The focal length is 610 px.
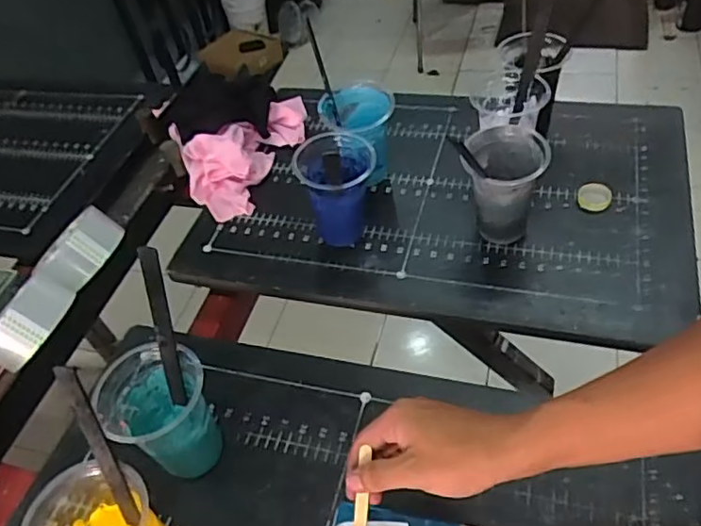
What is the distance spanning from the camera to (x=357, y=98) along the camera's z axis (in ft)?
2.414

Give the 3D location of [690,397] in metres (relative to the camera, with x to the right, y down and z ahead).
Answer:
(0.215, 0.085, 0.381)

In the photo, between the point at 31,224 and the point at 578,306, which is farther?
the point at 31,224

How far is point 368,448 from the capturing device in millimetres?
461

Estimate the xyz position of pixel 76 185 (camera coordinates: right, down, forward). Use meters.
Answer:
(-0.396, -0.113, 0.885)

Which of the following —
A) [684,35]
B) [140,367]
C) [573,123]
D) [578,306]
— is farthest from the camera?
[684,35]

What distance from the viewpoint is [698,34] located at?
1887mm

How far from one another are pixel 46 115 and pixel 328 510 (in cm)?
85.2

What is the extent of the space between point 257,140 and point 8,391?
0.442 metres

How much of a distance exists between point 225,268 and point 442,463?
404mm

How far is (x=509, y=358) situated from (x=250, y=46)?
192.1cm

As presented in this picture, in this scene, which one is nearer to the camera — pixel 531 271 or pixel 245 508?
pixel 245 508

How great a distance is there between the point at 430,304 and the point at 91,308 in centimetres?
38.0

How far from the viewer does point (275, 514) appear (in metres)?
0.529

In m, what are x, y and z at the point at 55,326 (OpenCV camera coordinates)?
(-0.311, 0.067, 0.647)

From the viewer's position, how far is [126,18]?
246.9cm

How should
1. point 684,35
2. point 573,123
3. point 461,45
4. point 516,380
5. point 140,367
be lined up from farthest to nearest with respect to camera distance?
point 461,45 → point 684,35 → point 516,380 → point 573,123 → point 140,367

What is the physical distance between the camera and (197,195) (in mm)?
826

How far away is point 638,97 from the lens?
6.243ft

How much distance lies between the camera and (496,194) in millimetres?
609

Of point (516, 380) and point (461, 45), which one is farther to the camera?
point (461, 45)

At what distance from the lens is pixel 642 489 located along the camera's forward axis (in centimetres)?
49.3

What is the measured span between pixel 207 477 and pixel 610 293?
1.435ft
